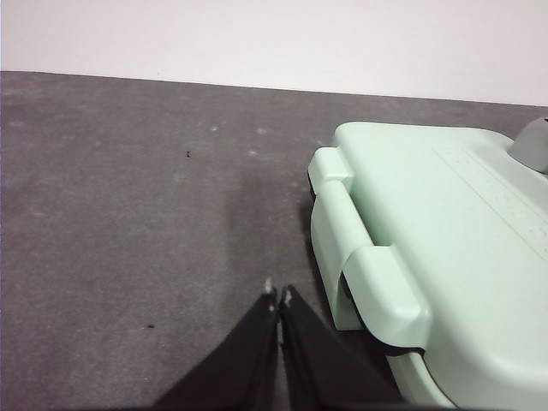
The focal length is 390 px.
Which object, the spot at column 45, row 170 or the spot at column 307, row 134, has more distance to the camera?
The spot at column 307, row 134
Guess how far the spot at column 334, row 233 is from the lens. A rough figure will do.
241 millimeters
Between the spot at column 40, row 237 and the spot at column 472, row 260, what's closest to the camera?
The spot at column 472, row 260
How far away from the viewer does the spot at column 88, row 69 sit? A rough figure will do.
637 millimeters
